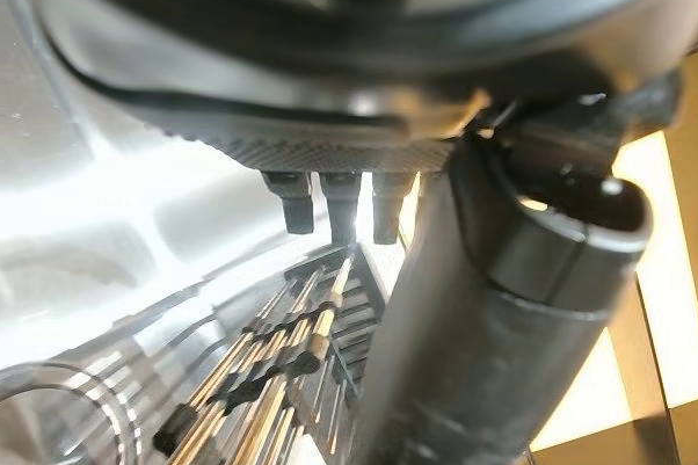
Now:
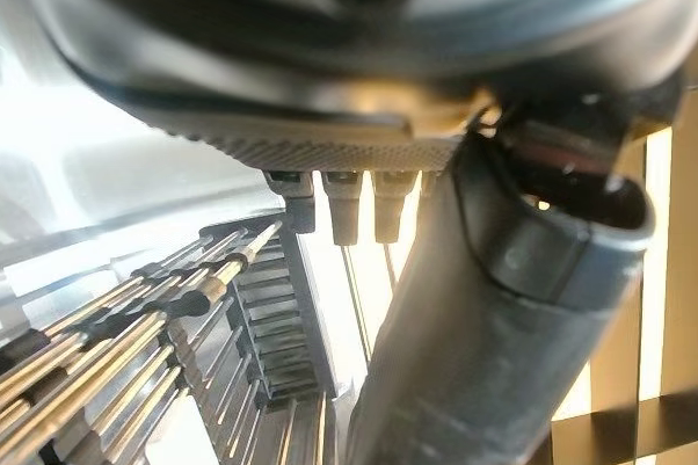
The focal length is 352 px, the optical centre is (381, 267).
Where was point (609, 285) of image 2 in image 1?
on the gripper
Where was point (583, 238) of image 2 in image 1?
on the gripper
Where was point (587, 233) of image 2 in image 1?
on the gripper
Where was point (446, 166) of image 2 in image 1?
on the gripper
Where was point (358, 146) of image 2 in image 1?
on the gripper
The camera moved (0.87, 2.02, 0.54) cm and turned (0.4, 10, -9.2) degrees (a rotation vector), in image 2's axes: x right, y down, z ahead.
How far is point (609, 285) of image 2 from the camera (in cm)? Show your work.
Match in image 1: it moves with the camera, so can't triangulate
Estimated depth ~ 4.8 cm
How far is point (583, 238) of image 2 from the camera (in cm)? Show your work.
Match in image 1: it moves with the camera, so can't triangulate
Estimated depth ~ 4.5 cm
